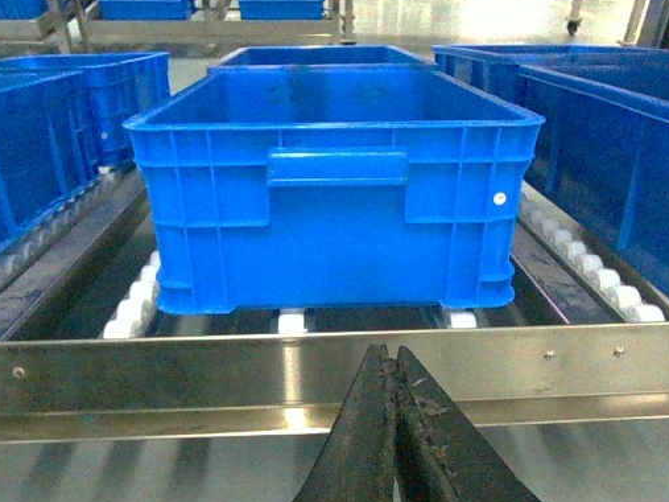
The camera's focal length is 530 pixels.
how far is it pixel (x=234, y=175) to pixel (x=364, y=241)
Give it in inches. Just the number.
4.5
What's the range from the camera to pixel (x=65, y=252), in inches? Just the number.
21.0
hey which is further back, pixel (x=149, y=299) or pixel (x=13, y=252)
pixel (x=13, y=252)
Looking at this photo, what's the depth of pixel (x=364, y=241), in inches? Just the number.
16.8
